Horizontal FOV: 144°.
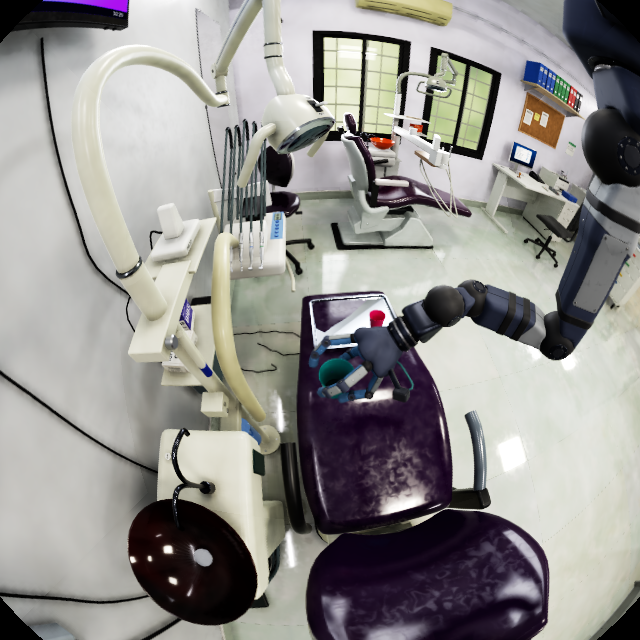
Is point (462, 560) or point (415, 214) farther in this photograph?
point (415, 214)

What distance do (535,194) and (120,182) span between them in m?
4.492

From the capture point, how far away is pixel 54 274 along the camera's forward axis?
1.064ft

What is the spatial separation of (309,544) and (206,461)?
2.828 ft

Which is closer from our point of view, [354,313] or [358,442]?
[358,442]

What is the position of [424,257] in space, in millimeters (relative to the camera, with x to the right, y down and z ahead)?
(936, -560, 2108)

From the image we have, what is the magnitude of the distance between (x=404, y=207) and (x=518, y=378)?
165.6 centimetres

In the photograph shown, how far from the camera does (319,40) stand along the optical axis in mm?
1315

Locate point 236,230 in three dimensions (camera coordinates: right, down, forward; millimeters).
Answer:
(-375, -402, 1056)

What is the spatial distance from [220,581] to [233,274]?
1.045 meters

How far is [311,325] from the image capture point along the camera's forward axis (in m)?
1.090

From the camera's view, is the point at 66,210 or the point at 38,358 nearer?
the point at 38,358

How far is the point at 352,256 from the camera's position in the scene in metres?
2.089

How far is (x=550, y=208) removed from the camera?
2.310 m

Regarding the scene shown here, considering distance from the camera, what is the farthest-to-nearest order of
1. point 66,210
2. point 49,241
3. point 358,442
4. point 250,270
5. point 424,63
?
point 424,63, point 250,270, point 358,442, point 66,210, point 49,241

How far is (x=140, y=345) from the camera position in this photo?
0.332m

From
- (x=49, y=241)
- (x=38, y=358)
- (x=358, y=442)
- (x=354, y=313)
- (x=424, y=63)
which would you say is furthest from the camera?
(x=424, y=63)

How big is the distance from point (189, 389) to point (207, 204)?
1.053 metres

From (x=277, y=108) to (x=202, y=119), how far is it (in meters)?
1.233

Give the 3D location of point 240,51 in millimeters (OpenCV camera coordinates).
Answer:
(-733, -2474, 1321)

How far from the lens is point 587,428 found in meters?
1.032

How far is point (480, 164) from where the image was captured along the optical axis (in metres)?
2.393

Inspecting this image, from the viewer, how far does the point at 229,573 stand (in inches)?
11.60
